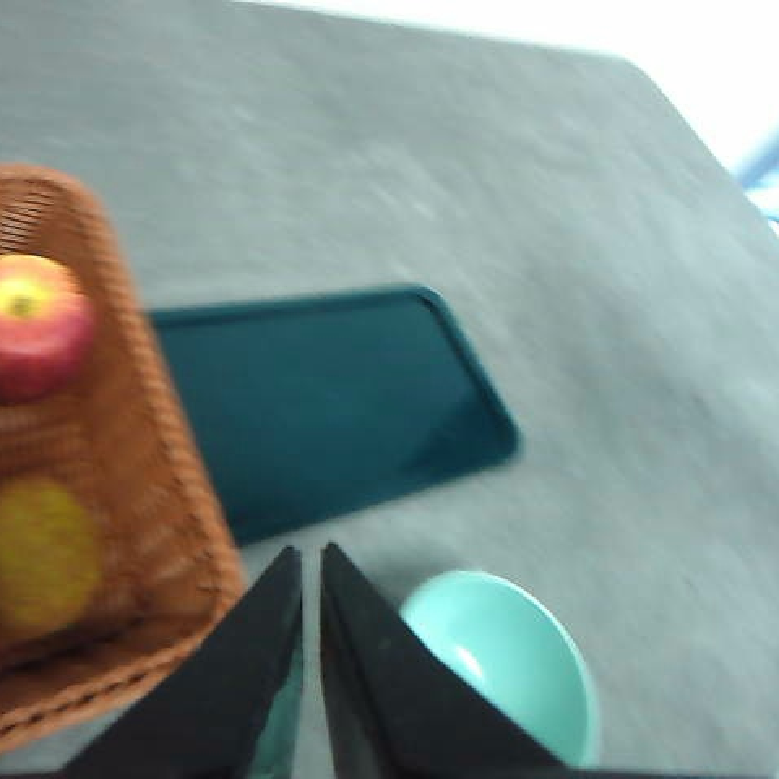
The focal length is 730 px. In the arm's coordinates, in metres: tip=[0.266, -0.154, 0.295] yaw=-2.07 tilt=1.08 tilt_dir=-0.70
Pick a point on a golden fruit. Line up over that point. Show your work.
Golden fruit: at (34, 552)
Where the gripper would land: below the image
Gap right in the image ~ -0.050 m
Gap up in the image ~ 0.092 m
Image right, in the arm's axes = (cos(yaw), sin(yaw)) = (cos(-2.07), sin(-2.07)) = (-0.479, -0.878)
Image up, in the arm's axes = (-sin(yaw), cos(yaw)) = (0.878, -0.479)
Move = gap right * image right + gap up * image up = -0.050 * (-0.479, -0.878) + 0.092 * (0.878, -0.479) = (0.105, 0.000) m
Target = tip + move = (0.266, -0.154) + (0.105, 0.000) = (0.371, -0.154) m
Distance to move = sqrt(0.105**2 + 0.000**2) = 0.105 m
Lined up already (within 0.02 m)? 0.105 >= 0.02, so no
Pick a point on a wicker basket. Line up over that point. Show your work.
Wicker basket: at (145, 438)
Where the gripper would land: below the image
Gap right in the image ~ -0.012 m
Gap up in the image ~ 0.162 m
Image right, in the arm's axes = (cos(yaw), sin(yaw)) = (cos(-2.07), sin(-2.07)) = (-0.479, -0.878)
Image up, in the arm's axes = (-sin(yaw), cos(yaw)) = (0.878, -0.479)
Move = gap right * image right + gap up * image up = -0.012 * (-0.479, -0.878) + 0.162 * (0.878, -0.479) = (0.148, -0.067) m
Target = tip + move = (0.266, -0.154) + (0.148, -0.067) = (0.414, -0.221) m
Distance to move = sqrt(0.148**2 + (-0.067)**2) = 0.162 m
Lined up already (within 0.02 m)? 0.162 >= 0.02, so no
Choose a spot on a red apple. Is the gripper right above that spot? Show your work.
Red apple: at (18, 323)
Where the gripper would land: below the image
Gap right in the image ~ -0.082 m
Gap up in the image ~ 0.192 m
Image right, in the arm's axes = (cos(yaw), sin(yaw)) = (cos(-2.07), sin(-2.07)) = (-0.479, -0.878)
Image up, in the arm's axes = (-sin(yaw), cos(yaw)) = (0.878, -0.479)
Move = gap right * image right + gap up * image up = -0.082 * (-0.479, -0.878) + 0.192 * (0.878, -0.479) = (0.208, -0.020) m
Target = tip + move = (0.266, -0.154) + (0.208, -0.020) = (0.474, -0.174) m
Distance to move = sqrt(0.208**2 + (-0.020)**2) = 0.209 m
Lined up (within 0.02 m)? 0.209 >= 0.02, so no
